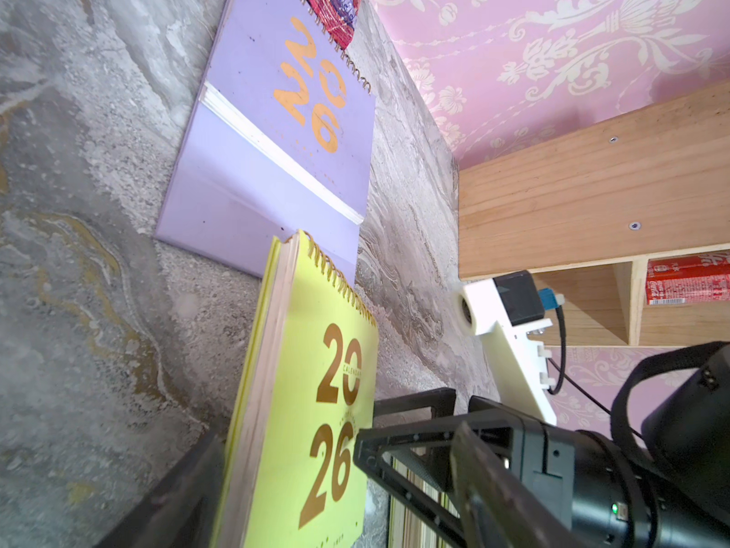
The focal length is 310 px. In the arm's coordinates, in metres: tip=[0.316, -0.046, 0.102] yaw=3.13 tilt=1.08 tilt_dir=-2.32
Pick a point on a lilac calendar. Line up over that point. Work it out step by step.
Lilac calendar: at (271, 174)
Going straight down, the gripper lands at: (195, 409)
Offset right in the picture ≈ 0.033 m
Offset up in the picture ≈ 0.132 m
Picture right, in the arm's axes = (cos(yaw), sin(yaw)) = (cos(3.13), sin(3.13)) = (-1.000, 0.012)
Picture up, in the arm's axes = (-sin(yaw), cos(yaw)) = (-0.012, -1.000)
Move = offset right × picture right + offset up × picture up = 0.033 × (-1.000, 0.012) + 0.132 × (-0.012, -1.000) = (-0.035, -0.132) m
New position = tip + move = (0.316, -0.046) + (-0.035, -0.132) = (0.281, -0.178) m
Distance to move = √((-0.035)² + (-0.132)²) = 0.137 m
Lined up before the move (within 0.02 m)? 0.137 ≥ 0.02, so no
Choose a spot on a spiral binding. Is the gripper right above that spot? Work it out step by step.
Spiral binding: at (362, 81)
Going straight down, the gripper lands at: (195, 409)
Offset right in the picture ≈ 0.127 m
Offset up in the picture ≈ 0.264 m
Picture right, in the arm's axes = (cos(yaw), sin(yaw)) = (cos(3.13), sin(3.13)) = (-1.000, 0.012)
Picture up, in the arm's axes = (-sin(yaw), cos(yaw)) = (-0.012, -1.000)
Move = offset right × picture right + offset up × picture up = 0.127 × (-1.000, 0.012) + 0.264 × (-0.012, -1.000) = (-0.130, -0.262) m
New position = tip + move = (0.316, -0.046) + (-0.130, -0.262) = (0.186, -0.308) m
Distance to move = √((-0.130)² + (-0.262)²) = 0.292 m
Lined up (within 0.02 m)? 0.292 ≥ 0.02, so no
